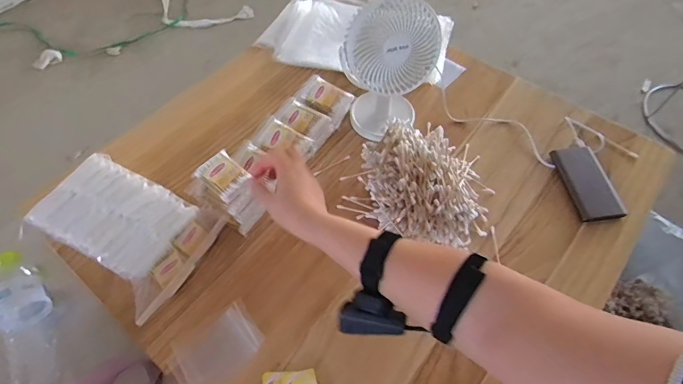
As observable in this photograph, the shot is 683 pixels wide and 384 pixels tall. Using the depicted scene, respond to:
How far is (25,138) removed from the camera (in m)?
1.378

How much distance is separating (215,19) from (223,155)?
142.2cm

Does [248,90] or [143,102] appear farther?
[143,102]

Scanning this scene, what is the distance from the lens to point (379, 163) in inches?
23.32

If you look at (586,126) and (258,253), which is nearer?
(258,253)

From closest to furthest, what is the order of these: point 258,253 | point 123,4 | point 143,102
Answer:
point 258,253 → point 143,102 → point 123,4

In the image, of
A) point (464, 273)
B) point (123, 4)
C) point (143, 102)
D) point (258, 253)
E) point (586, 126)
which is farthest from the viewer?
point (123, 4)

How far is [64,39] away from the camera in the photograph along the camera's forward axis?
1.672 meters

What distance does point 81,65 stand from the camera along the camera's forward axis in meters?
1.602

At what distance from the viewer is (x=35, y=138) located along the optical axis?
4.525ft

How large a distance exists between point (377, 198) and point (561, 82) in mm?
1427

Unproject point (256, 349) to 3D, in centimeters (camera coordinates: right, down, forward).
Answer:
(-10.9, 20.1, 52.1)

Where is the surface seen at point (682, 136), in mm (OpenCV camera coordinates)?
(1224, -198, 1463)

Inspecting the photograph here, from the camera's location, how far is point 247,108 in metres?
0.779

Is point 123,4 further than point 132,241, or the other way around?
point 123,4

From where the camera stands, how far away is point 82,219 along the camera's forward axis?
0.543 meters

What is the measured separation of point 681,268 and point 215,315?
98.8cm

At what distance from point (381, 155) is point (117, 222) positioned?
14.66 inches

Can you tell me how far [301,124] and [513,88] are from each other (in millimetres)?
428

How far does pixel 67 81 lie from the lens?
1.545 m

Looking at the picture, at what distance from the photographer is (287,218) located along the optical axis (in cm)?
47.4

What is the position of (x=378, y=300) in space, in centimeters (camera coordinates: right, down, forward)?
(3.8, 11.1, 41.7)

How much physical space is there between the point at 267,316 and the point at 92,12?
1.855m
